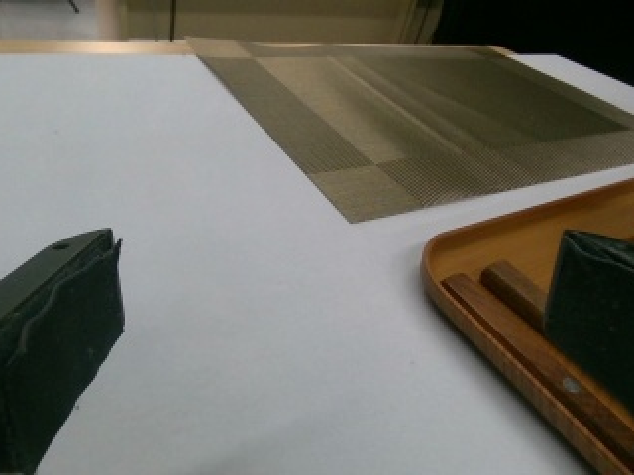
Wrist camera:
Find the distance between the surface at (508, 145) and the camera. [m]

0.378

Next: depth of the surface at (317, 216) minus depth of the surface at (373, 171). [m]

-0.053

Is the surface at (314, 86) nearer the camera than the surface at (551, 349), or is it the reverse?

surface at (551, 349)

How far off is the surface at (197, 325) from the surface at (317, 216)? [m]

0.098

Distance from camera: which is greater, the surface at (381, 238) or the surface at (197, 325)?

surface at (381, 238)

